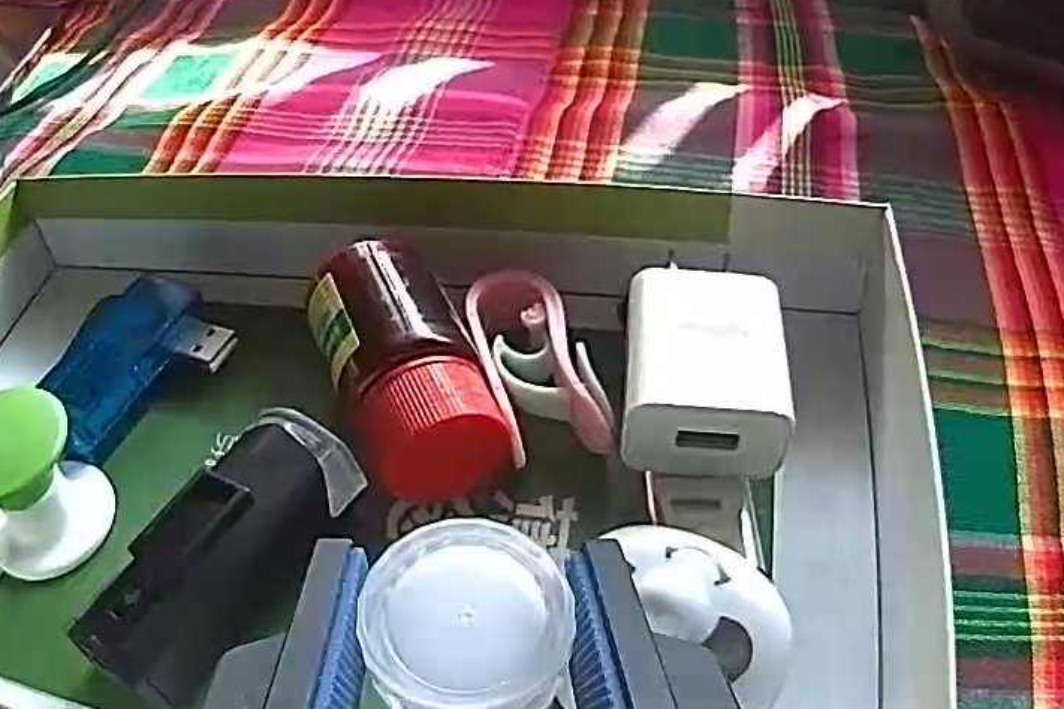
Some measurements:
Prompt: In a mirror-image copy of the picture, is the white charger farther left than the pink clip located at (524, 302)?
Response: Yes.

Prompt: After rotating the image 180 degrees, does the white charger appear to the left of the pink clip?
Response: Yes.

